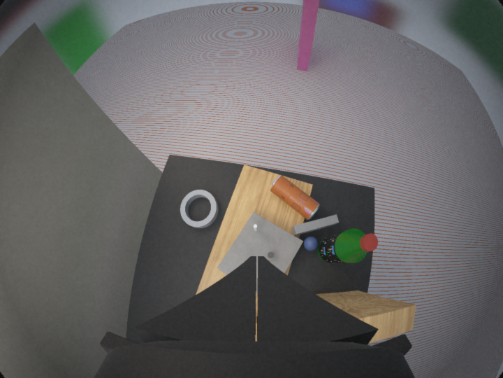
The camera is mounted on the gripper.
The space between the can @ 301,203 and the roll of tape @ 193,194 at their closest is 14.9 cm.
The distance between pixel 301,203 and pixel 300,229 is 6.6 cm.
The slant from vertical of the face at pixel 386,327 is 90°.
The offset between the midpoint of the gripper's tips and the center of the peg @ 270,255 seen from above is 2.5 cm.
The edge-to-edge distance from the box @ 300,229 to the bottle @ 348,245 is 2.8 cm.
